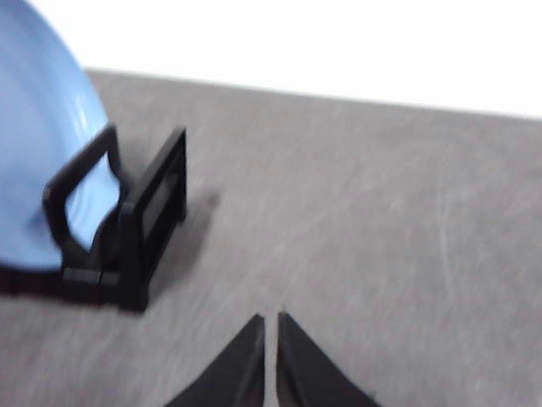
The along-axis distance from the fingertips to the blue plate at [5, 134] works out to 19.7 centimeters.
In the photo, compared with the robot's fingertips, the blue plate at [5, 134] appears higher.
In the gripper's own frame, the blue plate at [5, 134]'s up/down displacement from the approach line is 1.8 centimeters up.
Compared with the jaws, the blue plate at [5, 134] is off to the left.
